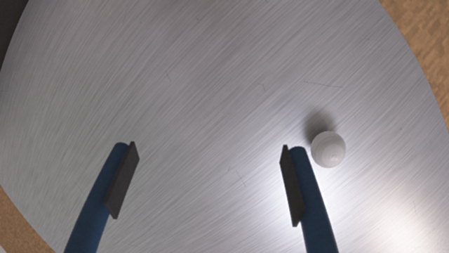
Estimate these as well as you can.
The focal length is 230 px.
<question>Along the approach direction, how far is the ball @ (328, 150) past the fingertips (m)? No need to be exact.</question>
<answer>0.05 metres</answer>
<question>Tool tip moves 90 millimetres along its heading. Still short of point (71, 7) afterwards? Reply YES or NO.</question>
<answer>YES</answer>
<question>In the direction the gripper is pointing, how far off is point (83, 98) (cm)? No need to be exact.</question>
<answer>12 centimetres</answer>
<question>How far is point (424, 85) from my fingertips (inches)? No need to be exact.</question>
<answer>10 inches</answer>
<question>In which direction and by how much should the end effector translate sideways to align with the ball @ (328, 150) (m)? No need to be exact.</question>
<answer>0.10 metres to the right</answer>
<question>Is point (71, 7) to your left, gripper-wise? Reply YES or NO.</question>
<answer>YES</answer>
